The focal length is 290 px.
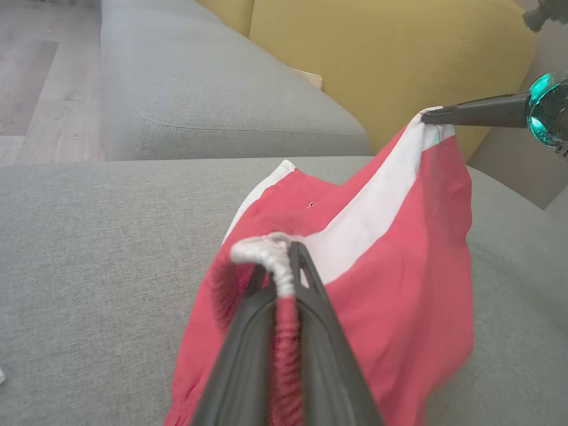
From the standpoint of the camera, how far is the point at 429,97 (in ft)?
2.145

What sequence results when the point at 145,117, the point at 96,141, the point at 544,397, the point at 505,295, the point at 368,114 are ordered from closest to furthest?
the point at 544,397 → the point at 505,295 → the point at 145,117 → the point at 368,114 → the point at 96,141

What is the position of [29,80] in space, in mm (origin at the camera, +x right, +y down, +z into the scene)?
(-1091, -570, 1212)

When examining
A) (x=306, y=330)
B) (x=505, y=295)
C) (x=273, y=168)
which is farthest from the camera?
(x=273, y=168)

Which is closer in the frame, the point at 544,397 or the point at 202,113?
the point at 544,397

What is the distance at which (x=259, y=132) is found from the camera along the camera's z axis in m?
0.560

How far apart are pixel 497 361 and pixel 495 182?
1.574 ft

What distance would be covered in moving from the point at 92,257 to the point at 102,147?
92.8 centimetres

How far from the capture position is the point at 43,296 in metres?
0.164

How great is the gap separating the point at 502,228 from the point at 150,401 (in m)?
0.450

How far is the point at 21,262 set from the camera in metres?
0.178

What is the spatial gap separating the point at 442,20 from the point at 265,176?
57.8cm

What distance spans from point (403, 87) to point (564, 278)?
52.7cm

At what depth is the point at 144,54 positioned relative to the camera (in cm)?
67.8

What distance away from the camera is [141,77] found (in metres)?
0.580

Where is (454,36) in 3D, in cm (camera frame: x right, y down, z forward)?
(35.2, -36.5, 59.9)

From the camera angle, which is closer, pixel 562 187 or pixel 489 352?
pixel 489 352

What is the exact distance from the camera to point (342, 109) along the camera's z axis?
31.02 inches

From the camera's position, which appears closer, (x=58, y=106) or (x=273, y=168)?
(x=273, y=168)

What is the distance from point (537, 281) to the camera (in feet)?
1.010

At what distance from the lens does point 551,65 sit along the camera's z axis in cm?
67.2

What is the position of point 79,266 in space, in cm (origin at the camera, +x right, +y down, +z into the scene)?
(-13.5, 3.5, 18.6)

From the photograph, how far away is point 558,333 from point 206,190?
35.9cm
